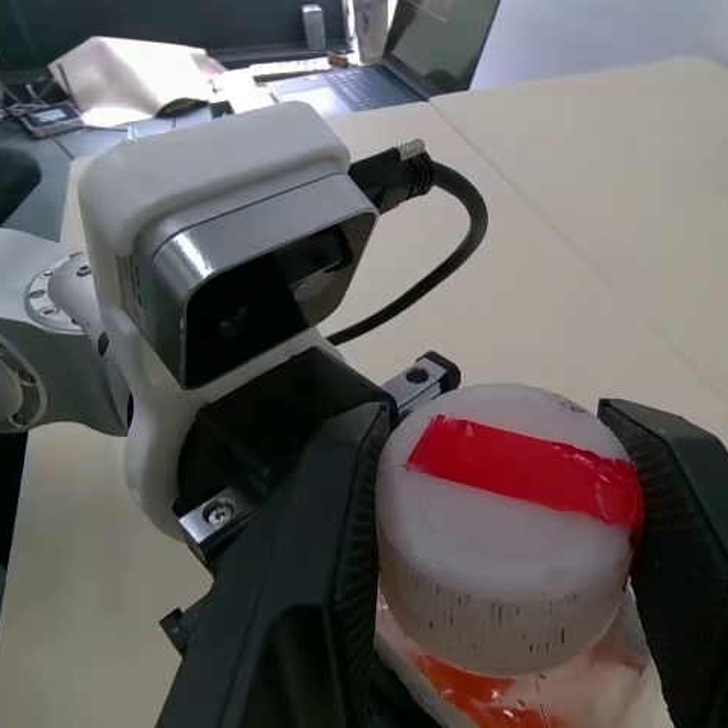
Input: width check, the white cap at [501, 561] vs 0.02 meters: is it wider
Output: yes
